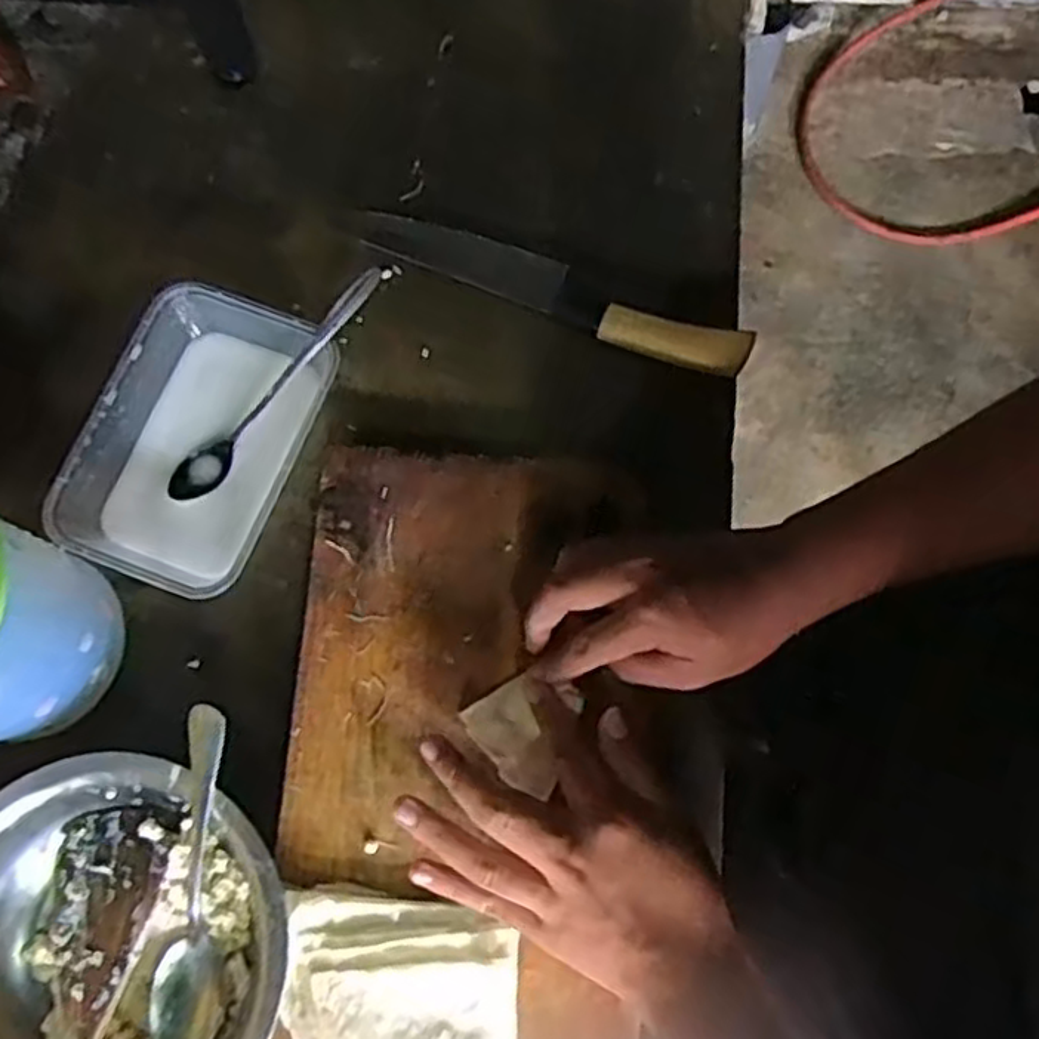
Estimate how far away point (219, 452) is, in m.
0.52
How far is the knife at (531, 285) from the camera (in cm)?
56.2
